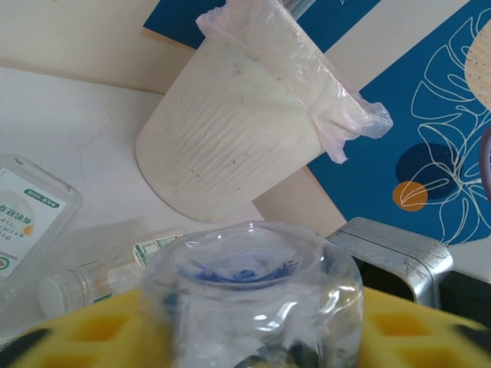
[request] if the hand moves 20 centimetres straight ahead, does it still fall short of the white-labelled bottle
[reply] no
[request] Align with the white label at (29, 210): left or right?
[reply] left
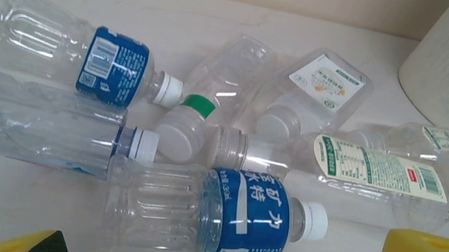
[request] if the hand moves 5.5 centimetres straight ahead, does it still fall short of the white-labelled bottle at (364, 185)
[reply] yes
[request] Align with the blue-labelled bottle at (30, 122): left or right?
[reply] left
